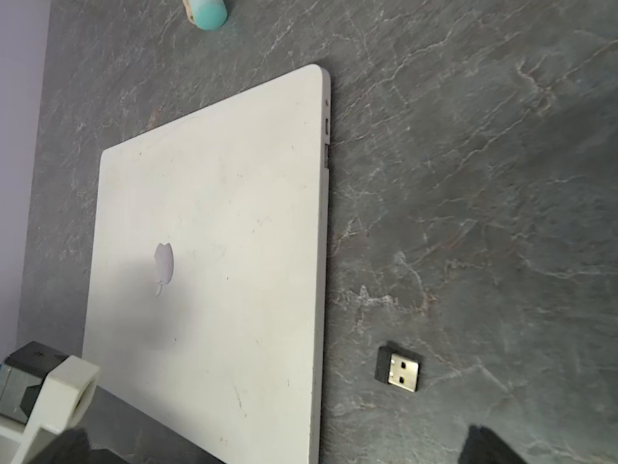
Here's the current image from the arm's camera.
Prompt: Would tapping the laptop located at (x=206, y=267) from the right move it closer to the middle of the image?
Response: no

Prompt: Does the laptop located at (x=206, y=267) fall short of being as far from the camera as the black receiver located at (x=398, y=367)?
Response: no

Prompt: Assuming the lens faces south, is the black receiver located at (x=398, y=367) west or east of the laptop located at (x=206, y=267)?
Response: west

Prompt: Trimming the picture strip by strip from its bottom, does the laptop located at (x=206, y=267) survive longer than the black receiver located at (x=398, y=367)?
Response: yes

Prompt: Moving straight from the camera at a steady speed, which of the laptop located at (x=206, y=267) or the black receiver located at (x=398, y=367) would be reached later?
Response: the laptop

